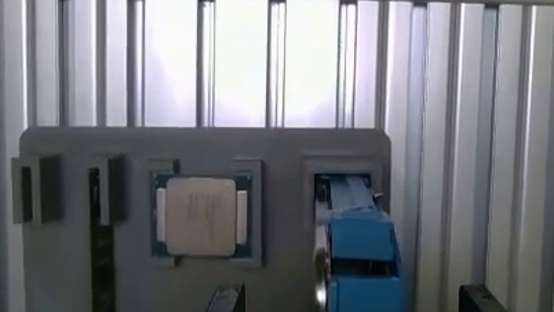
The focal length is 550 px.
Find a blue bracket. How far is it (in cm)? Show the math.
Location: (367, 287)
Endpoints: (331, 274), (401, 270)
Size in pixels = sqrt((401 - 331)^2 + (274 - 270)^2) = 70 px
Physical size: about 2.0 cm
Distance from the camera = focal length * physical size / size in pixels = 550 * 2.0 / 70 = 15.7 cm
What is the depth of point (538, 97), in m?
0.30
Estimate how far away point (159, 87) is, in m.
0.30
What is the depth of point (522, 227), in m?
0.31
